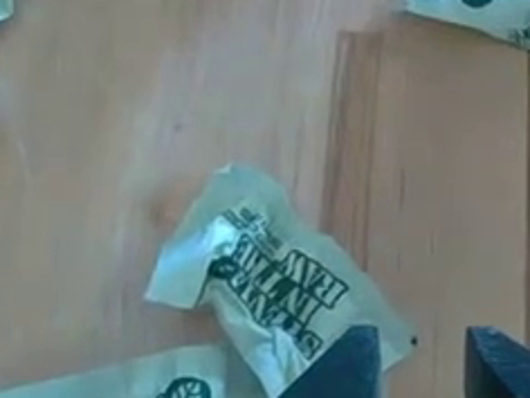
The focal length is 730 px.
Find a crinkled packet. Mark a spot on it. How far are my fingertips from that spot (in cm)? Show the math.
Where the fingertips would meet: at (439, 366), depth: about 10.9 cm
Crinkled packet: at (250, 264), depth: about 14.5 cm
Forward = object depth - fingertip depth = 14.5 - 10.9 = 3.6 cm
Right of the fingertips: about -3.4 cm
Down from the fingertips: about -1.4 cm
Total distance = sqrt(forward^2 + right^2 + down^2) = sqrt(3.6^2 + (-3.4)^2 + (-1.4)^2) = 5.1 cm
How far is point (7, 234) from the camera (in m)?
0.155
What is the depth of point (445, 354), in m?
0.147
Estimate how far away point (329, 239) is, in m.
0.150
